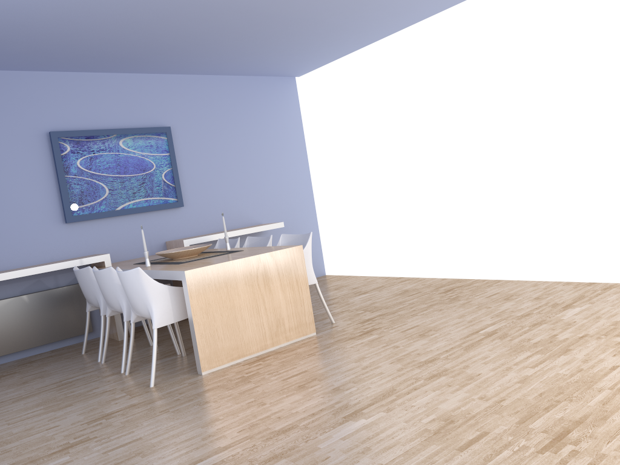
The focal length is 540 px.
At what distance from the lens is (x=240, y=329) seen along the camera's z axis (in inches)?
150

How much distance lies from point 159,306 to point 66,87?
9.84 feet

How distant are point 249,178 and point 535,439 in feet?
16.6

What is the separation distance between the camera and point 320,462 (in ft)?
7.19

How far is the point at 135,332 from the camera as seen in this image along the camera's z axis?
17.8 feet

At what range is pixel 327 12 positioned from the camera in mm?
4837

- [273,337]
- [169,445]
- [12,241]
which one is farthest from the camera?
[12,241]

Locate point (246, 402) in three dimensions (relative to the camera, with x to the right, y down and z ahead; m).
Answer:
(-0.36, 0.95, 3.00)

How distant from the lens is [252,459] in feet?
7.56

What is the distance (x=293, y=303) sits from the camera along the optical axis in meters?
4.11

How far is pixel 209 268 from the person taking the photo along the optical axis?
369cm

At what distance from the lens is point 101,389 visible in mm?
3660

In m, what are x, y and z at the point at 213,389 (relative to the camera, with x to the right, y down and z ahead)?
(-0.59, 0.97, 3.30)

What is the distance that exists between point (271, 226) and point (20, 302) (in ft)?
8.79

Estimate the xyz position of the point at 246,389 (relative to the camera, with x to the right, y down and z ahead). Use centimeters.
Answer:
(-38, 94, 322)

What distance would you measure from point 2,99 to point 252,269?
3.11 m

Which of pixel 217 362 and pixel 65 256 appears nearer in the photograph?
pixel 217 362

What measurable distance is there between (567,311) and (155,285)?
287 cm

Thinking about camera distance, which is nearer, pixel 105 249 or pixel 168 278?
pixel 168 278

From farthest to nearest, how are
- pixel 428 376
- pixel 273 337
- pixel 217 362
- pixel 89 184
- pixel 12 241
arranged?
pixel 89 184
pixel 12 241
pixel 273 337
pixel 217 362
pixel 428 376

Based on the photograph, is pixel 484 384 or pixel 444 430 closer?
pixel 444 430

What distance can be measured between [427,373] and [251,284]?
1.45 metres

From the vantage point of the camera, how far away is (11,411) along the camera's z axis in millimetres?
3490
